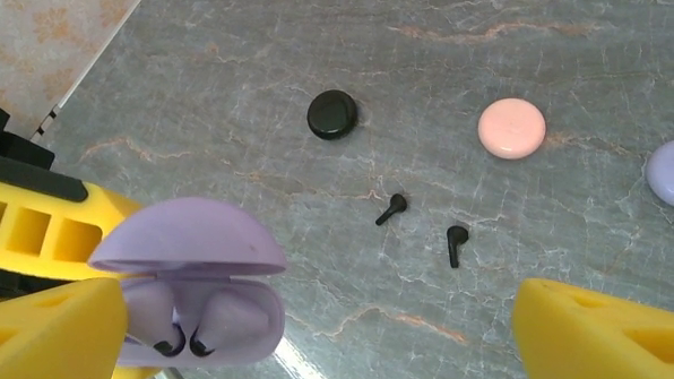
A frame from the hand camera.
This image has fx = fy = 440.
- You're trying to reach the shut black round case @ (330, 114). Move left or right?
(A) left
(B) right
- B
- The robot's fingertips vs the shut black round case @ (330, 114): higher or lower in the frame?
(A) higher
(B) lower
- B
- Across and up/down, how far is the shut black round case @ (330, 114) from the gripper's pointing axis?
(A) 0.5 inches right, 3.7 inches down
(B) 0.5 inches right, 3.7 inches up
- A
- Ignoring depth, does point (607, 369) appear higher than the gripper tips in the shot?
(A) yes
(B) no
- B
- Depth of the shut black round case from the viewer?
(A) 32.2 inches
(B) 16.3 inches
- B
